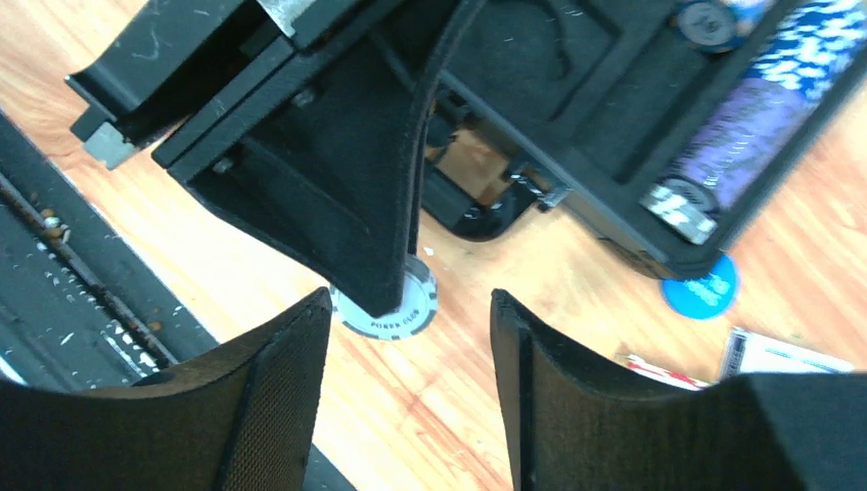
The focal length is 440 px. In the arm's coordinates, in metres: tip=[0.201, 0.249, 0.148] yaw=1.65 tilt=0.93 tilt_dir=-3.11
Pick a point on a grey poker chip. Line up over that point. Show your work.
Grey poker chip: pixel (405, 322)
Where the gripper would land: (411, 299)
Gap right in the image ≈ -0.002 m
Gap up in the image ≈ -0.009 m
Image right, in the arm's axes = (cos(yaw), sin(yaw)) = (cos(1.65), sin(1.65)) = (-0.079, 0.997)
Image up, in the arm's axes = (-sin(yaw), cos(yaw)) = (-0.997, -0.079)
Move = gap right · image right + gap up · image up = -0.002 · (-0.079, 0.997) + (-0.009) · (-0.997, -0.079) = (0.009, -0.001) m
Goal = tip + move = (0.201, 0.249) + (0.009, -0.001) = (0.210, 0.248) m
Length of the move = √(0.009² + (-0.001)²) = 0.009 m
Already lined up (within 0.02 m)? 0.009 < 0.02, so yes
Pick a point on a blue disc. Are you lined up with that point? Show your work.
Blue disc: pixel (699, 299)
Where the gripper would land: (411, 299)
Gap right in the image ≈ 0.190 m
Gap up in the image ≈ -0.008 m
Image right, in the arm's axes = (cos(yaw), sin(yaw)) = (cos(1.65), sin(1.65)) = (-0.079, 0.997)
Image up, in the arm's axes = (-sin(yaw), cos(yaw)) = (-0.997, -0.079)
Move = gap right · image right + gap up · image up = 0.190 · (-0.079, 0.997) + (-0.008) · (-0.997, -0.079) = (-0.007, 0.190) m
Goal = tip + move = (0.201, 0.249) + (-0.007, 0.190) = (0.194, 0.439) m
Length of the move = √((-0.007)² + 0.190²) = 0.190 m
Lined up (within 0.02 m)? 0.190 ≥ 0.02, so no
